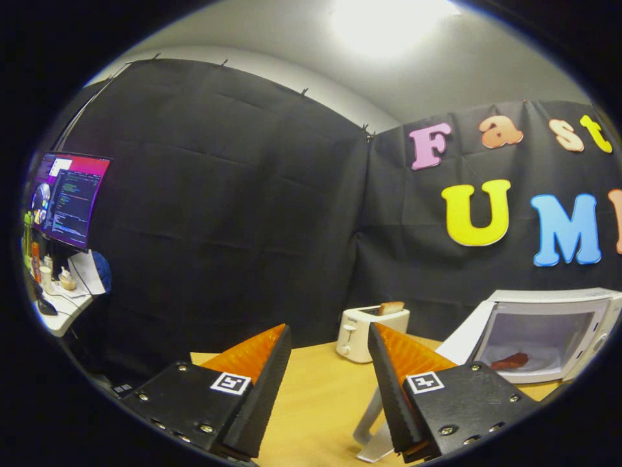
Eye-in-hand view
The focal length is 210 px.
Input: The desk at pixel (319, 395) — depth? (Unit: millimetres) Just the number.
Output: 300
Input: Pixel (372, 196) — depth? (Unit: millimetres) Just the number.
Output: 1111
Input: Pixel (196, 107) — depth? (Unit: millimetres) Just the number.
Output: 698
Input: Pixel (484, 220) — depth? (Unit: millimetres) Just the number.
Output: 617
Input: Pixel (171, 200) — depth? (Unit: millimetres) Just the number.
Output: 657
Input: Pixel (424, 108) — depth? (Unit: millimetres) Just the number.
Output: 1877
